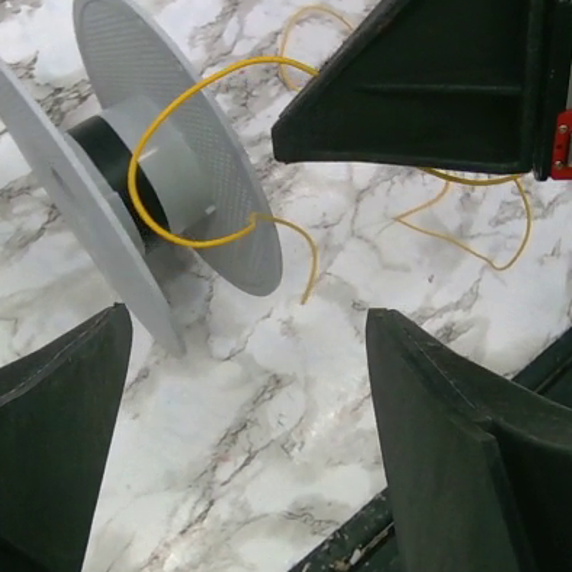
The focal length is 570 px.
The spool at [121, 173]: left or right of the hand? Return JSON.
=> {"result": "left"}
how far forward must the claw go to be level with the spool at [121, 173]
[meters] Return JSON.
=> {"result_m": 0.132}
